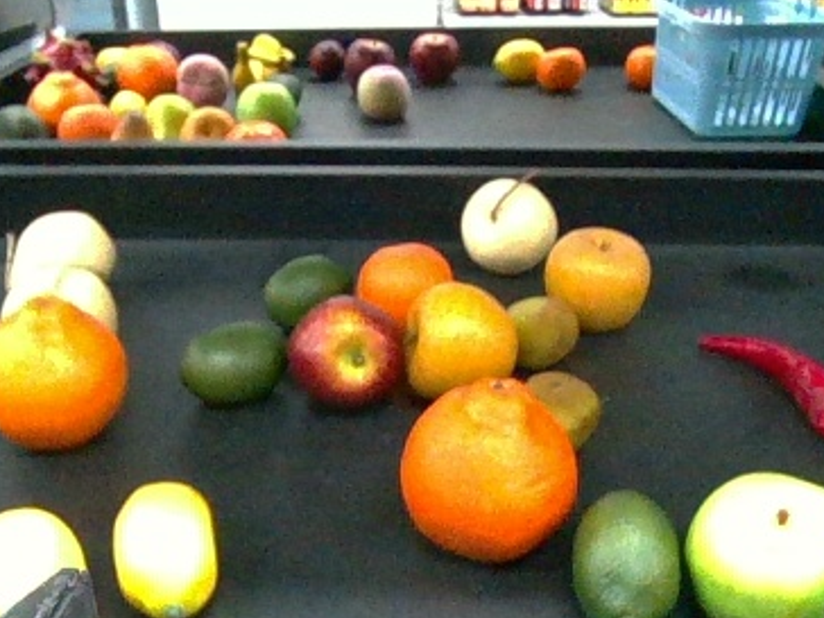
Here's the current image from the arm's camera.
Panning which way, left or right, would carry the paler round yellow fruit at [10, 569] out of view before it ever reaches the centre? Right.
If a divider were set up midway between the lemon at [168, 546] and the paler round yellow fruit at [10, 569], which compartment would the lemon at [168, 546] end up in, from the camera's view: right or left? Right.
